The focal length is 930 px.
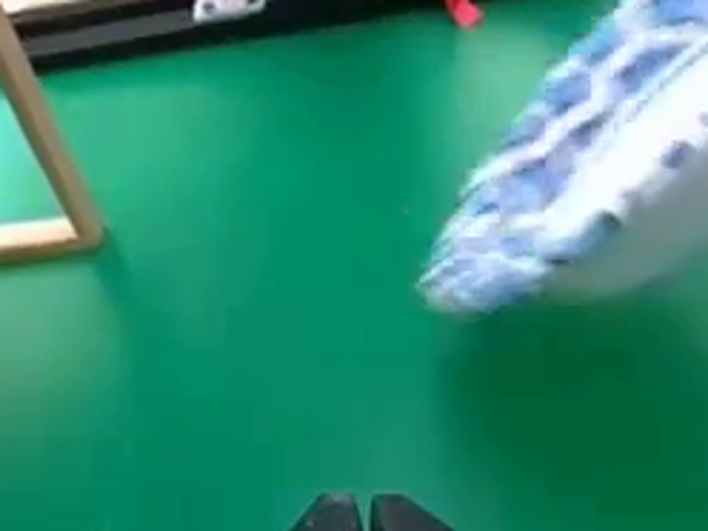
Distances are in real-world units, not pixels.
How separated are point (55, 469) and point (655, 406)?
9.82 inches

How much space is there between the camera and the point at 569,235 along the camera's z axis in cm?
28.6

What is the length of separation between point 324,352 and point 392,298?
0.139ft

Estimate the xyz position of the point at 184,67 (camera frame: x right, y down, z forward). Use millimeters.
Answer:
(-114, -130, 623)

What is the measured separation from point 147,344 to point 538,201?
0.202 meters

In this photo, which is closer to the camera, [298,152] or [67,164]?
[67,164]

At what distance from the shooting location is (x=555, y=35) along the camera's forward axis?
22.39 inches

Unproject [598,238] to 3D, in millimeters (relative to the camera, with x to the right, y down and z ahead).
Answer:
(70, -7, 279)

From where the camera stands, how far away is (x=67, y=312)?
1.518 feet

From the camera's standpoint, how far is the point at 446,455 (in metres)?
0.360

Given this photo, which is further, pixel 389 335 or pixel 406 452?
pixel 389 335

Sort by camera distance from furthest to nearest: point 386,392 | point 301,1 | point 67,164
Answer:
1. point 301,1
2. point 67,164
3. point 386,392

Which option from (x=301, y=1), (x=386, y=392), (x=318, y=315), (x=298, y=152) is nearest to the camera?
(x=386, y=392)

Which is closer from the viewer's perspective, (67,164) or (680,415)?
(680,415)

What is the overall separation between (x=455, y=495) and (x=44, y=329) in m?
0.231

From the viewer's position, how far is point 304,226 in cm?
48.0

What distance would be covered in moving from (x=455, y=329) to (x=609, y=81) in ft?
0.398

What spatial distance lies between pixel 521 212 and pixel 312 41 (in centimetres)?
31.6

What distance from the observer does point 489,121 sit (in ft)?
1.700

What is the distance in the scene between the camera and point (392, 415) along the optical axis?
1.244 feet

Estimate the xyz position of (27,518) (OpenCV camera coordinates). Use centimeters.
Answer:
(-13.8, 10.6, 37.0)

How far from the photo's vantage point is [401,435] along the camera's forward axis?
371 millimetres

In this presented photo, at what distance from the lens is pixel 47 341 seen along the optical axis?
451 millimetres
